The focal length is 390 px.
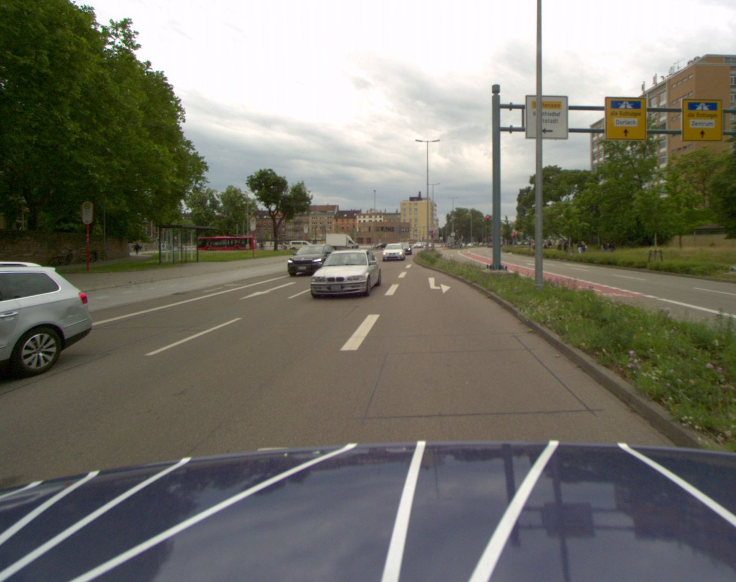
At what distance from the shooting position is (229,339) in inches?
317

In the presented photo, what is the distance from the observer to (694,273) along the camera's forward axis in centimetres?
1660

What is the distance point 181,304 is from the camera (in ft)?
43.6

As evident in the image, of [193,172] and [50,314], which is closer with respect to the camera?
[50,314]

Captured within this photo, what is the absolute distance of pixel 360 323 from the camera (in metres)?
8.68

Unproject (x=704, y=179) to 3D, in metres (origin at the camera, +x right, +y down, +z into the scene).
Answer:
(55.80, -18.08, 56.07)

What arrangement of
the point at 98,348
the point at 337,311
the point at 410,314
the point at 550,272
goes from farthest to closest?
the point at 550,272 → the point at 337,311 → the point at 410,314 → the point at 98,348

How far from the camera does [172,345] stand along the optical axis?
7.82 meters

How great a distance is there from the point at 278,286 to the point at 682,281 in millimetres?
17709

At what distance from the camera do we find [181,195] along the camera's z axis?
1379 inches

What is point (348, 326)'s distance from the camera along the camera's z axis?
27.7 feet

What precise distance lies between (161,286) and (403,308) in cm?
1245

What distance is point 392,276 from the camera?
19236 millimetres

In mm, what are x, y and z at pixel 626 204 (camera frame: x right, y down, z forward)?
(29632, -9634, 40239)

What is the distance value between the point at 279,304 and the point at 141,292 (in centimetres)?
732

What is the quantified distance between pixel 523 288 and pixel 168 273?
18139mm

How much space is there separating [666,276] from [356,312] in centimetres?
1766

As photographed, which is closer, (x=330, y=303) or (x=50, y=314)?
(x=50, y=314)

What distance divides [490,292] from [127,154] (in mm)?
21782

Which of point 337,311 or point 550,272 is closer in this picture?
point 337,311

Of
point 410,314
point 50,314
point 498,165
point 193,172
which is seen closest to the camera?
point 50,314

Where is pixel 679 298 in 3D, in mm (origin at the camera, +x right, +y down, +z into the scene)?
(9202, 268, 10477)

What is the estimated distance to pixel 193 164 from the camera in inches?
1464
